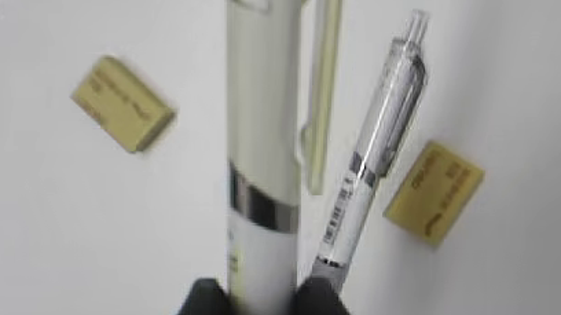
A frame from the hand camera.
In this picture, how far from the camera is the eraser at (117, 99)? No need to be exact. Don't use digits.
Two hundred forty-nine millimetres
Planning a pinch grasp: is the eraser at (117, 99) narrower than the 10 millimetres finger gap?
No
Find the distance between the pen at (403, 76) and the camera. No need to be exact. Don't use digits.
Two hundred thirty-four millimetres
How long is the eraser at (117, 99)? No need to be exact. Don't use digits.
Thirty-three millimetres
